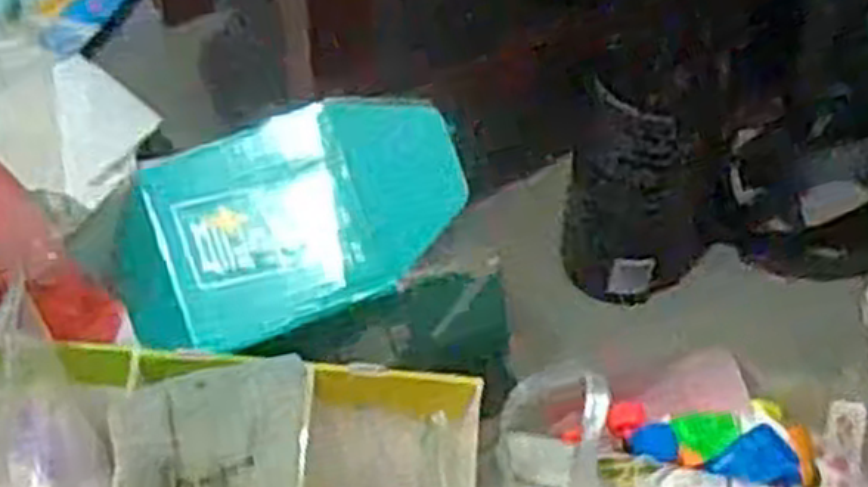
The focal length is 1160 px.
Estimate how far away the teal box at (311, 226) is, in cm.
50.4
